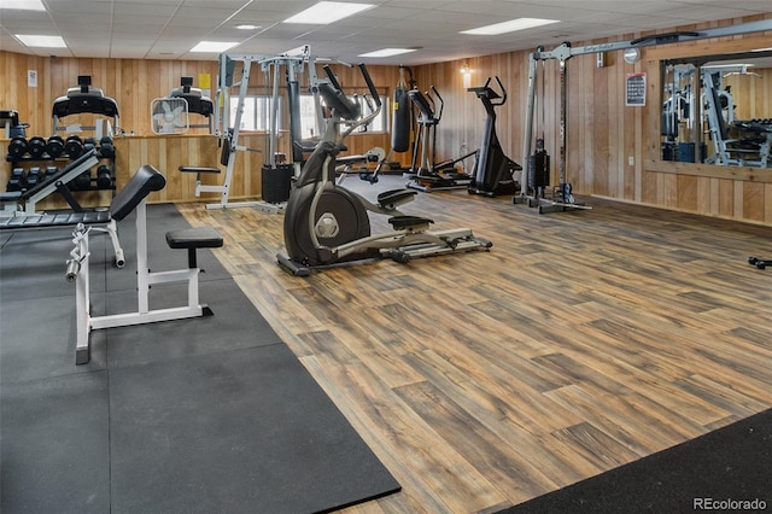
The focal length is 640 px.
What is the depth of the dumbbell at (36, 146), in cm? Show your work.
Edges: (36, 136), (36, 159)
Real size ≈ 26.8 cm
Apparent size = 159 - 136 = 23 px
Distance = focal length * real size / apparent size = 640 * 26.8 / 23 = 745.7 cm
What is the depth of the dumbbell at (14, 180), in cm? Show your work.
Edges: (16, 167), (16, 191)
Real size ≈ 27.2 cm
Apparent size = 191 - 167 = 24 px
Distance = focal length * real size / apparent size = 640 * 27.2 / 24 = 725.3 cm
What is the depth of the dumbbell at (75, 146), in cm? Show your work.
Edges: (73, 135), (73, 160)
Real size ≈ 28.9 cm
Apparent size = 160 - 135 = 25 px
Distance = focal length * real size / apparent size = 640 * 28.9 / 25 = 739.8 cm
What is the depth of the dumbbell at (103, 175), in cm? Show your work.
Edges: (105, 164), (105, 189)
Real size ≈ 29.9 cm
Apparent size = 189 - 164 = 25 px
Distance = focal length * real size / apparent size = 640 * 29.9 / 25 = 765.4 cm
